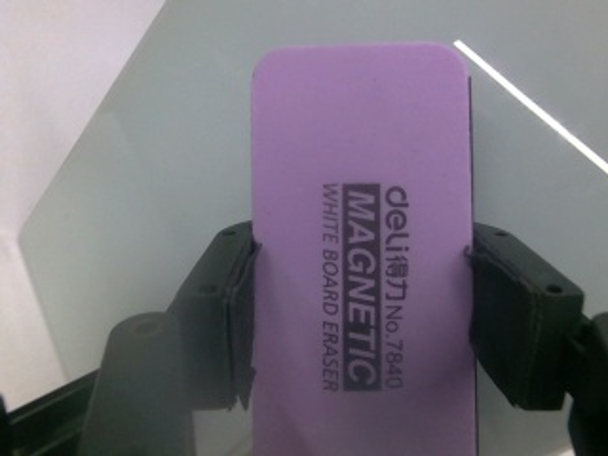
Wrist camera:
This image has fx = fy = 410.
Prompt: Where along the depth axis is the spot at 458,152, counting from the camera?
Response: 0.079m

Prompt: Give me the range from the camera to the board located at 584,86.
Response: 0.104m

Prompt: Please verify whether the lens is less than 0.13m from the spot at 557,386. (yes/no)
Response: yes

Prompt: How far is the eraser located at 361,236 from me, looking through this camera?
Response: 0.080m

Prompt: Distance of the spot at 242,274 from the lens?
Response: 0.075m

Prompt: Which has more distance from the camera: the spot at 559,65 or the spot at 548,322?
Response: the spot at 559,65

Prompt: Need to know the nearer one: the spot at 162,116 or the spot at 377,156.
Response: the spot at 377,156

